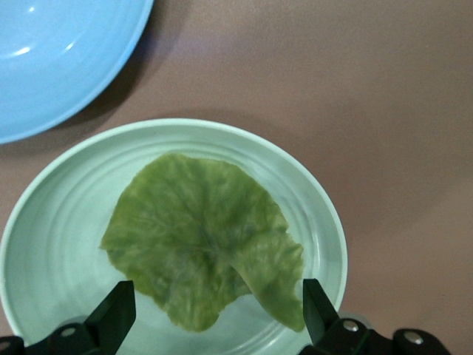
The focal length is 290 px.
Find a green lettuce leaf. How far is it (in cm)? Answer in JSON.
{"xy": [196, 232], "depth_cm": 16.7}
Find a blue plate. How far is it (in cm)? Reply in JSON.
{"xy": [64, 49], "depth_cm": 14.0}
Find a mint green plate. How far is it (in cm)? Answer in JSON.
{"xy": [58, 275], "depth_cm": 17.5}
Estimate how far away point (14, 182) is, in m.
0.166
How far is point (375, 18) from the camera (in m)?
0.157
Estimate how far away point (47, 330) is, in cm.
17.4
